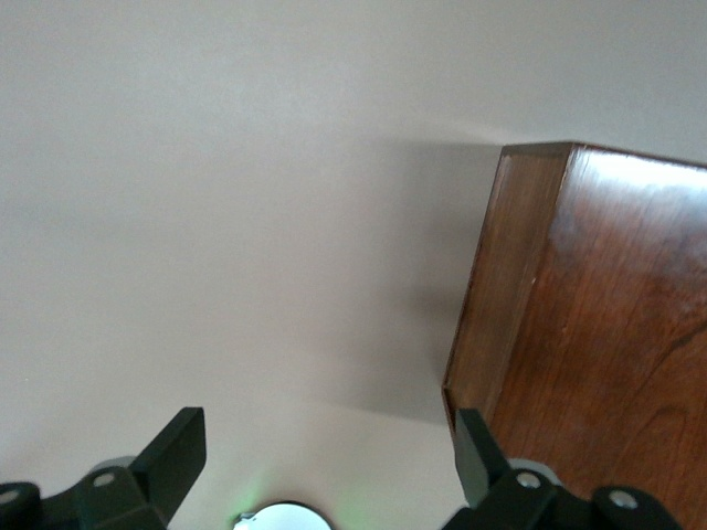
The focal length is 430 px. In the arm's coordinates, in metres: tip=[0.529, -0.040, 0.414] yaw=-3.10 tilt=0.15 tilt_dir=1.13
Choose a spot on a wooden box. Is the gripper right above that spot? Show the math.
Wooden box: at (580, 348)
Spot straight below the gripper: (371, 246)
Error right in the picture ≈ 0.189 m
Error up in the picture ≈ -0.055 m
Picture right, in the arm's axes = (cos(yaw), sin(yaw)) = (cos(-3.10), sin(-3.10)) = (-0.999, -0.042)
Picture up, in the arm's axes = (-sin(yaw), cos(yaw)) = (0.042, -0.999)
Move = error right × picture right + error up × picture up = 0.189 × (-0.999, -0.042) + (-0.055) × (0.042, -0.999) = (-0.191, 0.047) m
Target = tip + move = (0.529, -0.040) + (-0.191, 0.047) = (0.338, 0.007) m
Distance to move = √((-0.191)² + 0.047²) = 0.197 m
Lined up (within 0.02 m)? 0.197 ≥ 0.02, so no
